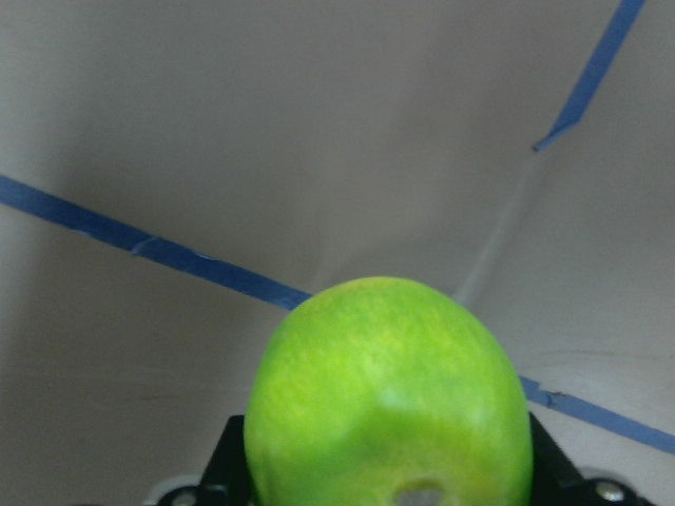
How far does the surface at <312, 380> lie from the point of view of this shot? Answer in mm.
about 134 mm
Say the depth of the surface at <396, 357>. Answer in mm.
about 131 mm
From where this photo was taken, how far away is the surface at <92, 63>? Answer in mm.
about 176 mm
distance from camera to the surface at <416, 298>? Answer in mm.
about 146 mm
